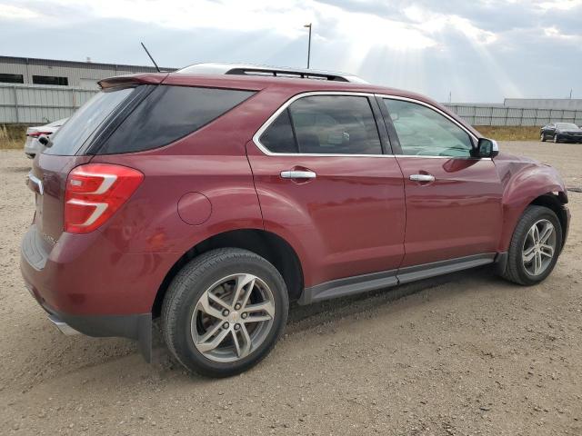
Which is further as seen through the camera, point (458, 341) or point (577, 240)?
point (577, 240)

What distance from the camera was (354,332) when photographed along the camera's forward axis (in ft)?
11.5

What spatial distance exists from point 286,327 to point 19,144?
17789 millimetres

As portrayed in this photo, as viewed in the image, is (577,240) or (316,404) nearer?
(316,404)

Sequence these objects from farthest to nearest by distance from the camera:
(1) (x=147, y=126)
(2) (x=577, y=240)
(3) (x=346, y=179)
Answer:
(2) (x=577, y=240) > (3) (x=346, y=179) > (1) (x=147, y=126)

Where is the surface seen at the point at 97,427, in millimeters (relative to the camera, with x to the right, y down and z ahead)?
(-954, 1035, 2449)

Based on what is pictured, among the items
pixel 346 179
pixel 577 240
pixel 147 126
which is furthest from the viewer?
pixel 577 240

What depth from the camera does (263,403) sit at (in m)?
2.67

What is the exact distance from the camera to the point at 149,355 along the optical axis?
2672 mm

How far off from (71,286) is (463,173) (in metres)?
2.83

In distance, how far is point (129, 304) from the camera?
2.55 meters

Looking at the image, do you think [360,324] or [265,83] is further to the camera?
[360,324]

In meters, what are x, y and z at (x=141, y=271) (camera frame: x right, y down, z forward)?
(-0.76, 0.27, 2.52)

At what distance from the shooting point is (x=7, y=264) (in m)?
4.75

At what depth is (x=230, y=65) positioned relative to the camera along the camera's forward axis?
123 inches

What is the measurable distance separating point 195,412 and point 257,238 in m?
1.05

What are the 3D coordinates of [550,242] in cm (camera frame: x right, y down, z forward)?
(239, 23, 457)

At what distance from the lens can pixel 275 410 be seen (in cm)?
261

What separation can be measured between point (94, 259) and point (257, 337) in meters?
1.05

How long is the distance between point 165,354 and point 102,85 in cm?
176

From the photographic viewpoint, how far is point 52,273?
2484 millimetres

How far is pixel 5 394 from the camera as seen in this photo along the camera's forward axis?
271cm

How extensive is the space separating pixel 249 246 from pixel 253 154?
58 centimetres
